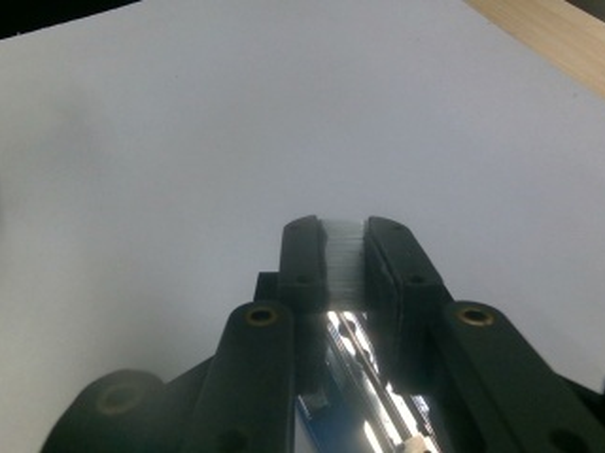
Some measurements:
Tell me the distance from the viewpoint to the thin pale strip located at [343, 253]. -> 3.9 in
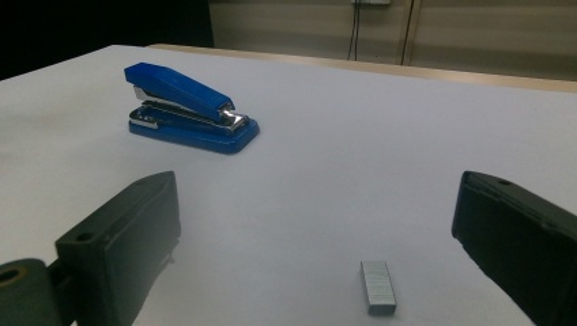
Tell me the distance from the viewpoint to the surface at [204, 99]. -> 10.0 in
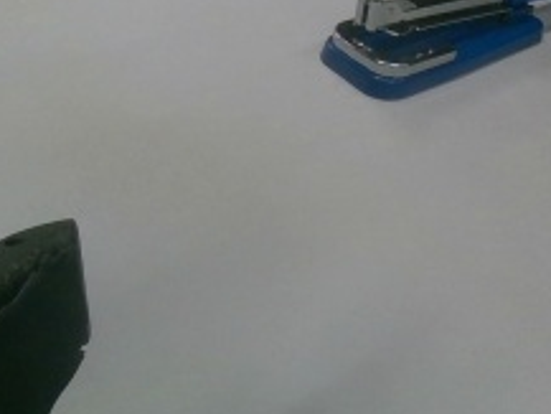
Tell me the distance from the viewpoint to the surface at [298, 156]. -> 9.2 in
